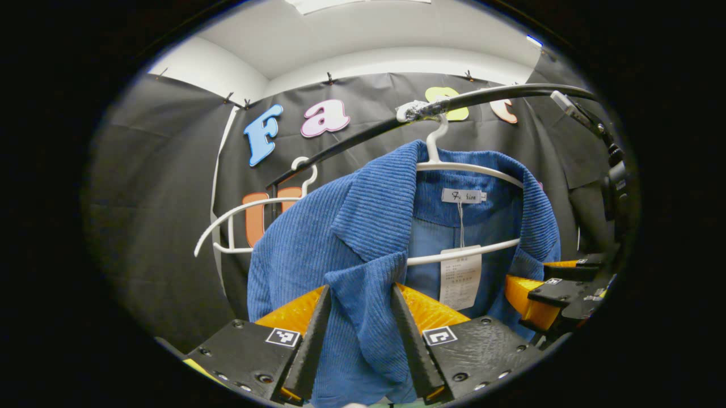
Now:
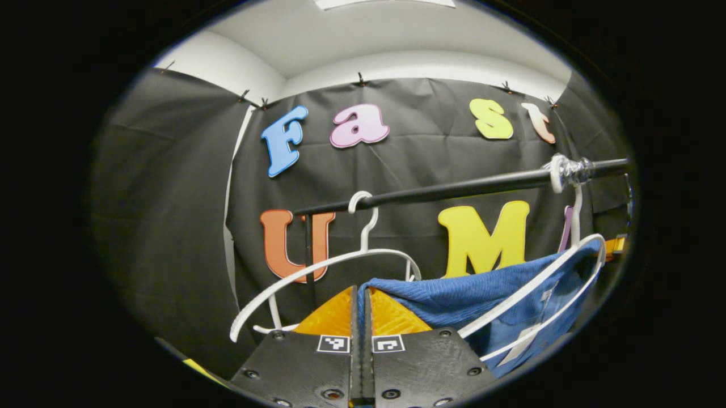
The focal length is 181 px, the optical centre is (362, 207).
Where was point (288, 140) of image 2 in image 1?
[266, 134]
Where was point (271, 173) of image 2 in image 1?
[251, 163]
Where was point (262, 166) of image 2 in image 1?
[244, 158]
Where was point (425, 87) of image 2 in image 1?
[385, 81]
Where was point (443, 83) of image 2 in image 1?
[404, 76]
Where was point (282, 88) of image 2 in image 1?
[264, 88]
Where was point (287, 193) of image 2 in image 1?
[265, 179]
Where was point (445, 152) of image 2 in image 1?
[399, 134]
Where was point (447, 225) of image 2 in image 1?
hidden
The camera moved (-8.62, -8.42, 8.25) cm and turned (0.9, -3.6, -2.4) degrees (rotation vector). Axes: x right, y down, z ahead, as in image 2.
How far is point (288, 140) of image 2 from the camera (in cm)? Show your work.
In image 1: (266, 134)
Lens distortion: too large to triangulate
Depth by eye: about 64.1 cm
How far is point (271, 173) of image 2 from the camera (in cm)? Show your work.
In image 1: (251, 163)
Lens distortion: too large to triangulate
Depth by eye: about 63.6 cm
